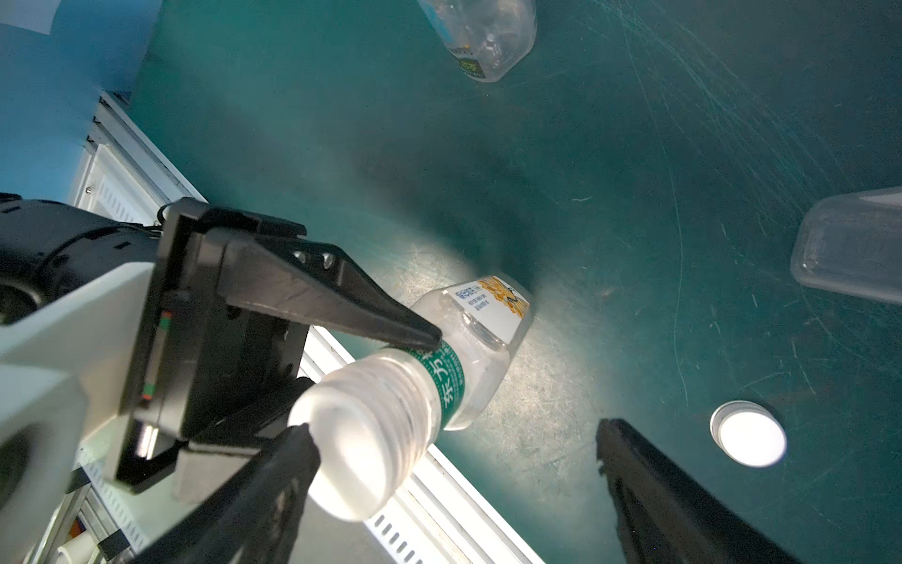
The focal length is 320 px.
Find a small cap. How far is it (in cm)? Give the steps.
Pixel: (747, 431)
Edges: (728, 454), (769, 413)
Size in the image = √((769 − 728)² + (454 − 413)²) = 58 px
True size ≈ 4.0 cm
Depth = focal length × true size / size in the image = 320 × 4.0 / 58 = 22.1 cm
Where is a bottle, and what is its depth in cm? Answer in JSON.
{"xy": [377, 410], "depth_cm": 9.4}
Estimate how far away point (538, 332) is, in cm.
27.8
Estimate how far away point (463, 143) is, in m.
0.288
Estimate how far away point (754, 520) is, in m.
0.237
